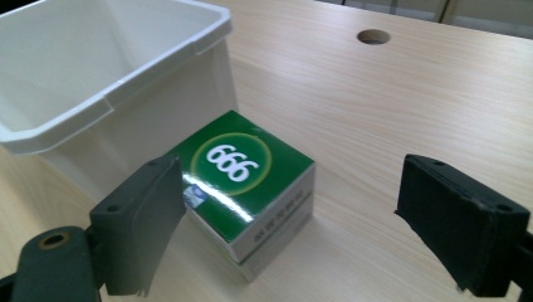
Operator: the box @ <249, 176> how wide
Robot: roughly 7.5cm
Operator: Whats the length of the box @ <249, 176>
Robot: roughly 10.7cm
Operator: What's the range from the camera to the white bin?
Robot: roughly 32.7cm
